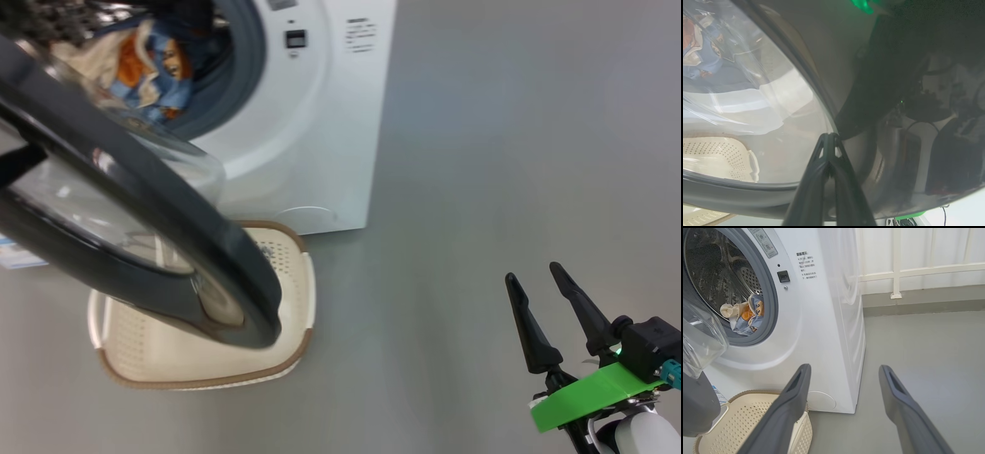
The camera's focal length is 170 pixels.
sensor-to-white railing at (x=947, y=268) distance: 901 millimeters
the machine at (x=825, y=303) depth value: 329 millimeters
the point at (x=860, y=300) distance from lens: 640 millimeters
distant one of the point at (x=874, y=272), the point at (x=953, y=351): the point at (x=874, y=272)
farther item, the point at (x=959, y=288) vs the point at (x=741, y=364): the point at (x=959, y=288)
